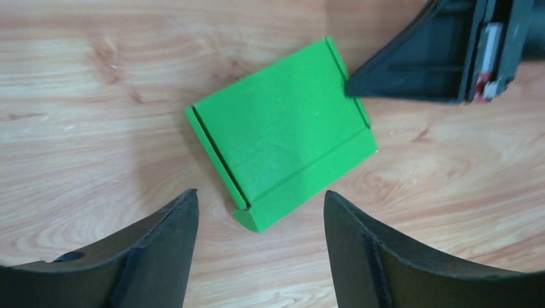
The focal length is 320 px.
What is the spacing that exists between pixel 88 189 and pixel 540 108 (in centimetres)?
47.9

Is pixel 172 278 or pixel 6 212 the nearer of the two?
pixel 172 278

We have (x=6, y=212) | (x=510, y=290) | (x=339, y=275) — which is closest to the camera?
(x=510, y=290)

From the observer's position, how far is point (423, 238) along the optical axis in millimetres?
314

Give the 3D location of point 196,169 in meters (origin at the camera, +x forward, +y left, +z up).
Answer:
(0.237, 0.057, -0.012)

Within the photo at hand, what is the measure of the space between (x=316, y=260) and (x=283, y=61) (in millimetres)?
166

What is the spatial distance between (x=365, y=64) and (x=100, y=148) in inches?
7.91

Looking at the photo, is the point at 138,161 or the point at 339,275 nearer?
the point at 339,275

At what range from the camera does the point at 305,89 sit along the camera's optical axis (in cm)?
23.8

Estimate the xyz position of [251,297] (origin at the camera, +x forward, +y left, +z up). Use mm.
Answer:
(250, 17, -115)

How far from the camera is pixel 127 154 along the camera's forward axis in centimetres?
22.0

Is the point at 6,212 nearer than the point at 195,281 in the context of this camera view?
Yes

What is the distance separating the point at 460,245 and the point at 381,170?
0.128m

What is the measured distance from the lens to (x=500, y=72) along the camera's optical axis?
0.658ft

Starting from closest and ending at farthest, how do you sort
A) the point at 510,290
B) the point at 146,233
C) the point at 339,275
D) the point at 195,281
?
the point at 510,290, the point at 146,233, the point at 339,275, the point at 195,281

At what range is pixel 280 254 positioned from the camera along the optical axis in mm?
260

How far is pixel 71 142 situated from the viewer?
208 mm

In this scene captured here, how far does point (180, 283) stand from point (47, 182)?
147mm

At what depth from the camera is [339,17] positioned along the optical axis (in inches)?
11.15

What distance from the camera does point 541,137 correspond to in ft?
1.245

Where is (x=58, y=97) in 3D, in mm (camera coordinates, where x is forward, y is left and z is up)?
(206, 142, 38)

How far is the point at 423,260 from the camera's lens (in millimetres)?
73

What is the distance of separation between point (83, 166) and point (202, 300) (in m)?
0.130
